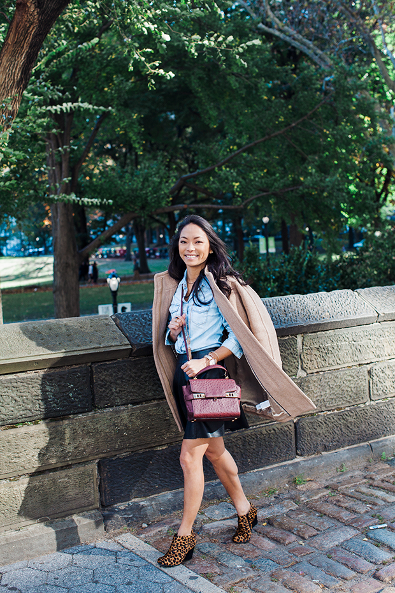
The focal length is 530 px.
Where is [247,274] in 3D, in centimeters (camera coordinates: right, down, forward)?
(67, -29, 705)

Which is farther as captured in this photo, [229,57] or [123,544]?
[229,57]

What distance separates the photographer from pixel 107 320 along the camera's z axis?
12.3ft

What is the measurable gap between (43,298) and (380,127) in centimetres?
1894

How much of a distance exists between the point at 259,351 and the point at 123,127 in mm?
11082

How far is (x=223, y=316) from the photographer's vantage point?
125 inches

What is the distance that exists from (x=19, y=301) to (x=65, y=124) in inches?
638

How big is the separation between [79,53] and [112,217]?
873 inches

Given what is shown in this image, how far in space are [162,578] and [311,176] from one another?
11709mm

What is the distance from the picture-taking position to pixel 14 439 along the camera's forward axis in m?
3.24

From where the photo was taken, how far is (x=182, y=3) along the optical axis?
6090mm

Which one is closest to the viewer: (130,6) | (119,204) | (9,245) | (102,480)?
(102,480)

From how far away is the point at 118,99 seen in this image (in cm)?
1196

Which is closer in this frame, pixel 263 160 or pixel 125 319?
pixel 125 319

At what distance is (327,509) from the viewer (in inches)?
148

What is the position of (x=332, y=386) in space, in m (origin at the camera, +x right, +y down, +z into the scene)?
(1.15, 0.77, 4.52)

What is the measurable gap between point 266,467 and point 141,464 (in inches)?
43.7

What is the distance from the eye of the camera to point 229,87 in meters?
13.1

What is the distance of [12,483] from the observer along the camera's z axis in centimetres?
326

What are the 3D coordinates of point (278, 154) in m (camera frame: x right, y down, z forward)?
(2.26, -3.94, 14.66)

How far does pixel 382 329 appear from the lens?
475cm

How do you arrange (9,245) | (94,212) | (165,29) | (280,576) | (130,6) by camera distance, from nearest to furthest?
(280,576) < (130,6) < (165,29) < (94,212) < (9,245)
